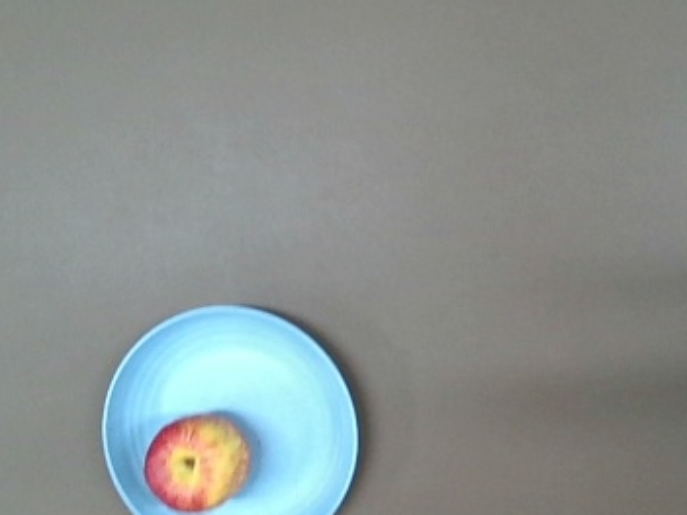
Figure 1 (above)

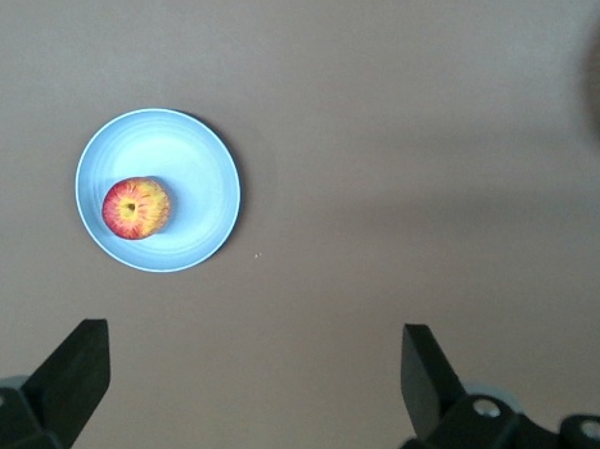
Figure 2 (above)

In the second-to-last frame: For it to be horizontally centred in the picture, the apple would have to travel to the right.
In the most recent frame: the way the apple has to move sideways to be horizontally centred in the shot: right.
